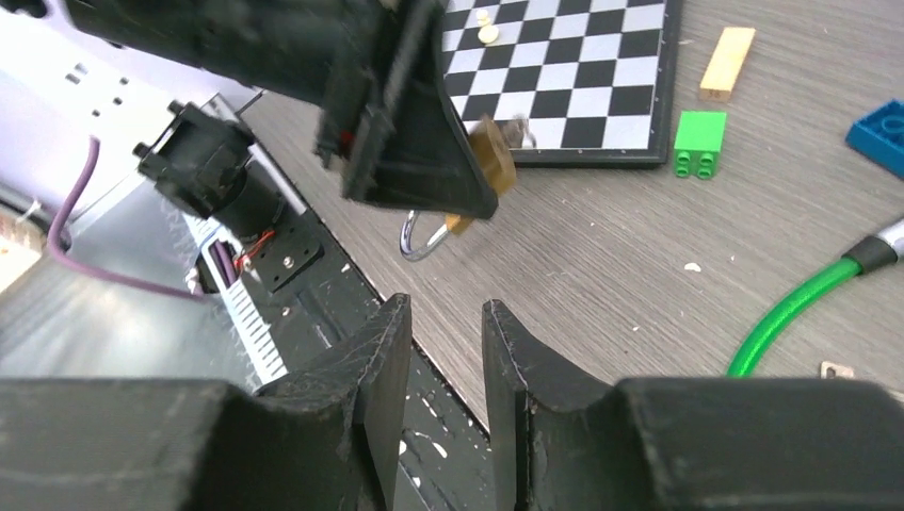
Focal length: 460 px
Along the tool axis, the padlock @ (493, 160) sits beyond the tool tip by 12.5 centimeters.
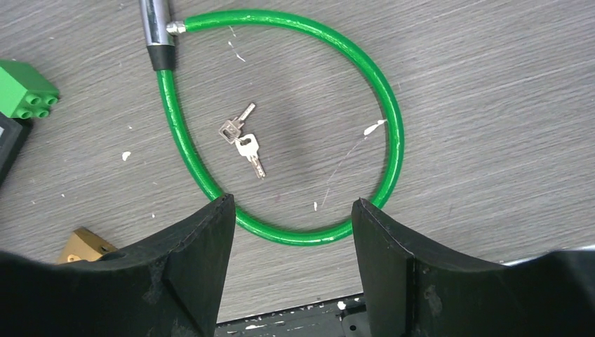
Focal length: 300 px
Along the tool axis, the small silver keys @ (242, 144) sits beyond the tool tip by 10.5 centimeters.
